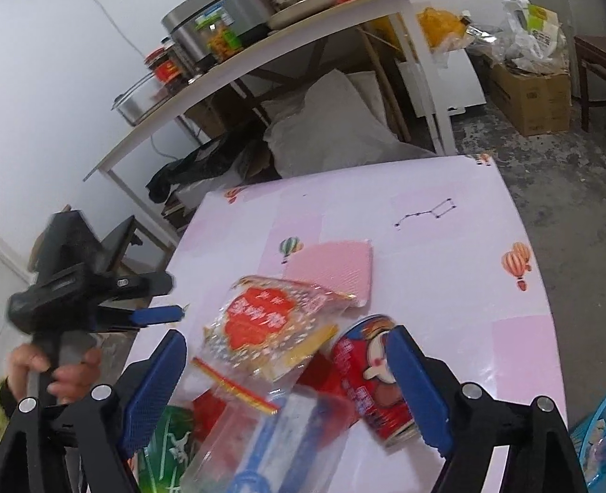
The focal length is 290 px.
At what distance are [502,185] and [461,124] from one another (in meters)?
1.139

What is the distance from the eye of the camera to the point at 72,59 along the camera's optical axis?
3.711ft

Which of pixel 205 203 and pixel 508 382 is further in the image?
pixel 205 203

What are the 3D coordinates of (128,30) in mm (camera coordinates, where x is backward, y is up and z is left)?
(-1477, 1692, 1298)

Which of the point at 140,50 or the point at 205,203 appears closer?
the point at 205,203

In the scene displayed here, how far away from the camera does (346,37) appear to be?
1217 millimetres

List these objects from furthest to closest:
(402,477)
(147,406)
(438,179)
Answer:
(438,179) → (402,477) → (147,406)

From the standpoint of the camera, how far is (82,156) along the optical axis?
122.1cm

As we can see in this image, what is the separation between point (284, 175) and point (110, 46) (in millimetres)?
1763

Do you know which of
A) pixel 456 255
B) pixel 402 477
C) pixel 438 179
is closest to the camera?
pixel 402 477

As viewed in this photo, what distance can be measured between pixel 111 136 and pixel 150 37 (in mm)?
933

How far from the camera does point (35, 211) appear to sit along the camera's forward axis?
0.975 metres

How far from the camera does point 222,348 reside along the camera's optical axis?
240mm

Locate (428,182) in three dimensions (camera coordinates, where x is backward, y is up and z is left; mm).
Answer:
(-374, 89, -176)

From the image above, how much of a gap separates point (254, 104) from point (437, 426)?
72.75 inches

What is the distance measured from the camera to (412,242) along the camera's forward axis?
0.325m

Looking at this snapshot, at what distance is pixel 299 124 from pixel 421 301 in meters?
0.979

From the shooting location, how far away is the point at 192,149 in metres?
1.433

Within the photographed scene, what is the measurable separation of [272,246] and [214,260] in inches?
4.86

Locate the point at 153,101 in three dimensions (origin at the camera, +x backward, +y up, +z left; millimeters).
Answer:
(-942, 582, 577)

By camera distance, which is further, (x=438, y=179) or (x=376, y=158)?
(x=376, y=158)

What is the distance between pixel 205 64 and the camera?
597 mm

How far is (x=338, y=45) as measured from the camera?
125.7 centimetres
